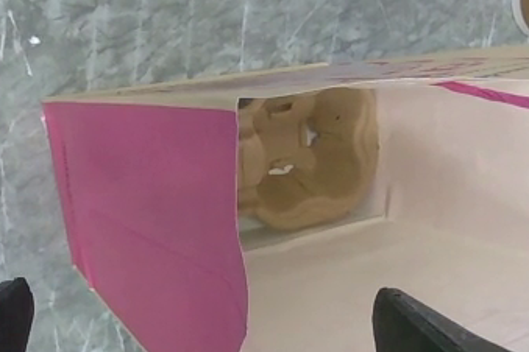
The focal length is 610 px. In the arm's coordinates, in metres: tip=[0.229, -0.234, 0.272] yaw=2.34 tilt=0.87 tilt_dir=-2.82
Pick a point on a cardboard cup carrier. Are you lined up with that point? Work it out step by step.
Cardboard cup carrier: at (303, 161)
Spot straight below the gripper: (27, 205)
Offset right in the image ≈ 0.198 m
Offset up in the image ≈ 0.027 m
Image right, in the arm's axes = (cos(yaw), sin(yaw)) = (cos(2.34), sin(2.34)) = (-0.696, 0.718)
Image up, in the arm's axes = (-sin(yaw), cos(yaw)) = (-0.718, -0.696)
Move = offset right · image right + offset up · image up = 0.198 · (-0.696, 0.718) + 0.027 · (-0.718, -0.696) = (-0.157, 0.123) m
Target = tip + move = (0.229, -0.234) + (-0.157, 0.123) = (0.072, -0.111) m
Length of the move = √((-0.157)² + 0.123²) = 0.199 m
Lined up (within 0.02 m)? 0.199 ≥ 0.02, so no
